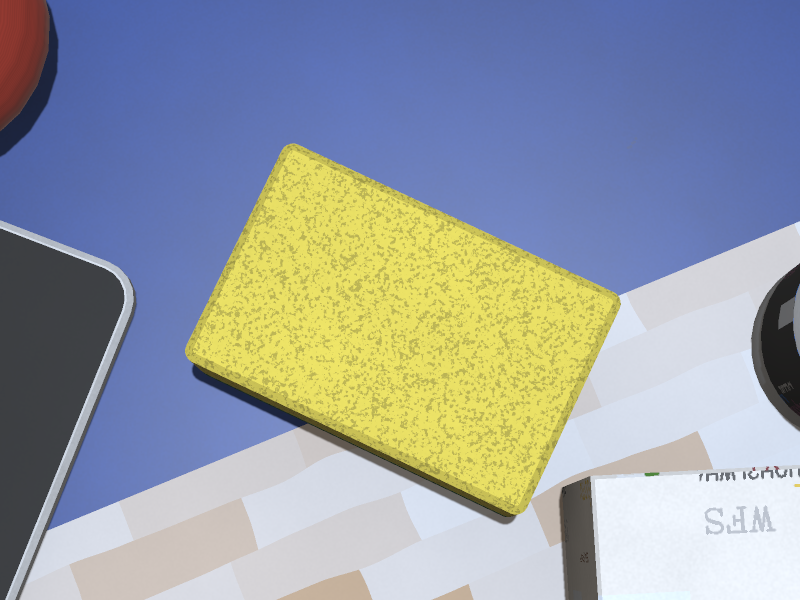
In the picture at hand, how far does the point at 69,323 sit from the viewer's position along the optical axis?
50.5 cm

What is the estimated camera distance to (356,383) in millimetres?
470

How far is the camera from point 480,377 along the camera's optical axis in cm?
47.0

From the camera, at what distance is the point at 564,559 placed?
506 mm

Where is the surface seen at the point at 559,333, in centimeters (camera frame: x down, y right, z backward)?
(0.8, 3.7, -47.1)

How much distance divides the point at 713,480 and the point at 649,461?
0.08m

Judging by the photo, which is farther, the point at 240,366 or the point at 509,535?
the point at 509,535

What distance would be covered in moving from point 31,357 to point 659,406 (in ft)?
0.51

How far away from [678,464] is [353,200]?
0.353ft

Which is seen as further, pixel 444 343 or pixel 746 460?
pixel 746 460

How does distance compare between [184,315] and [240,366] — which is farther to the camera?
[184,315]

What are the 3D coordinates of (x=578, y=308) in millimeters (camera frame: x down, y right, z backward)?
(2, 41, -472)

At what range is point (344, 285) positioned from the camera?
0.47 m

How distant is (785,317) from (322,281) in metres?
0.11

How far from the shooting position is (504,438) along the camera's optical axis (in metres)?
0.47

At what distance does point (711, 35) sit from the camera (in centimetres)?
52.2

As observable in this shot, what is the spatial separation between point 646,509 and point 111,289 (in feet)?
0.50

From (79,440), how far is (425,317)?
0.10 meters

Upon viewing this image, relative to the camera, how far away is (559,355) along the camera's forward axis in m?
0.47

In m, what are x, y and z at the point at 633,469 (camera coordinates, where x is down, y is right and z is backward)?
(0.042, 0.058, -0.508)

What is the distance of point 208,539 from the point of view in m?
0.51
